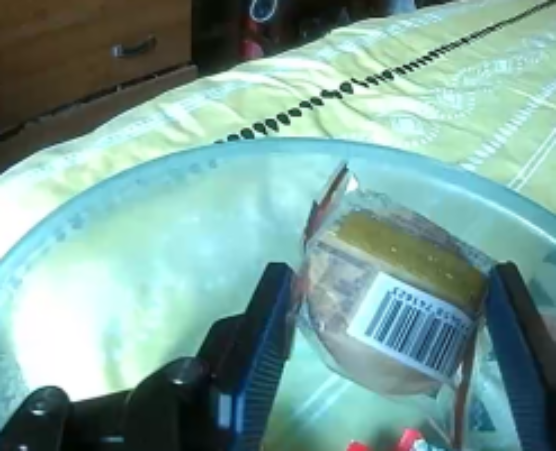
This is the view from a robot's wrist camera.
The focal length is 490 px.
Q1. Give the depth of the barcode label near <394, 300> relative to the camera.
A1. 10.4 centimeters

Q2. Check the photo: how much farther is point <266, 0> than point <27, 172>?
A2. 77.9 centimeters

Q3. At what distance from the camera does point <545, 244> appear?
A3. 21.6 centimeters

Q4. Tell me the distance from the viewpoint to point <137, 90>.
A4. 112.1 centimeters

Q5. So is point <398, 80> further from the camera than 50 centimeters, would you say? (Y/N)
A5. Y

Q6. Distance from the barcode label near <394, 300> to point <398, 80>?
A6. 55.6 centimeters

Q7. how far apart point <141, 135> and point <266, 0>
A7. 90.1 centimeters

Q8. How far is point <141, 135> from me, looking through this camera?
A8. 45.8 centimeters

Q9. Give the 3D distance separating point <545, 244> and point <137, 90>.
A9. 107.8 centimeters

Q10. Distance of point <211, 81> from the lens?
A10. 55.0 centimeters

